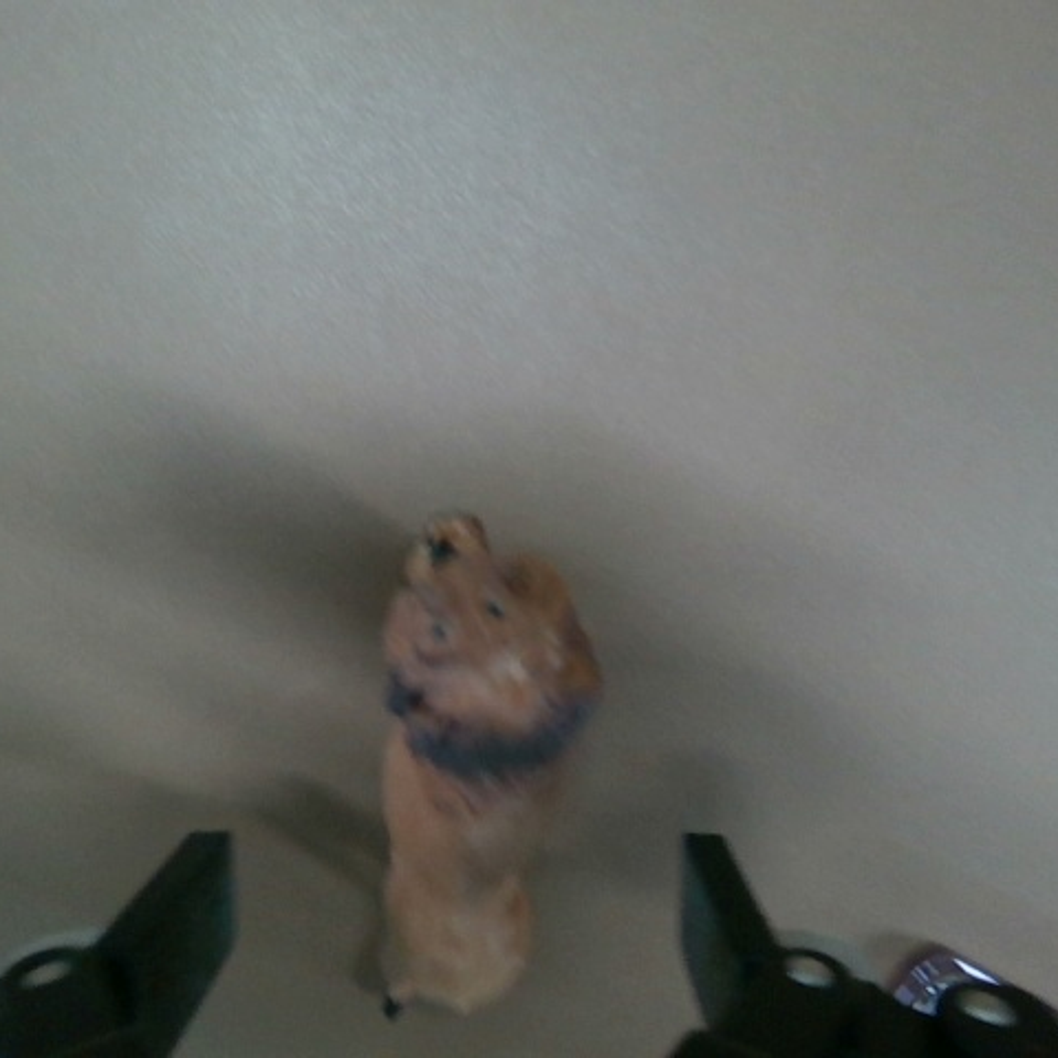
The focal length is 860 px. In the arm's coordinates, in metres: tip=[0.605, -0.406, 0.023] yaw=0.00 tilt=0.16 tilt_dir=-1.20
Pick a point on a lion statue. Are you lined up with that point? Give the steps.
Lion statue: pixel (472, 748)
Spot straight below the gripper: (458, 861)
Error right in the image: about 0.003 m
Error up in the image: about 0.038 m
Image right, in the arm's axes = (cos(yaw), sin(yaw)) = (cos(0.00), sin(0.00)) = (1.000, 0.000)
Image up, in the arm's axes = (-sin(yaw), cos(yaw)) = (0.000, 1.000)
Move = error right * image right + error up * image up = 0.003 * (1.000, 0.000) + 0.038 * (0.000, 1.000) = (0.003, 0.038) m
Goal = tip + move = (0.605, -0.406) + (0.003, 0.038) = (0.608, -0.368) m
Length of the move = sqrt(0.003^2 + 0.038^2) = 0.038 m
Lined up (within 0.02 m)? 0.038 >= 0.02, so no
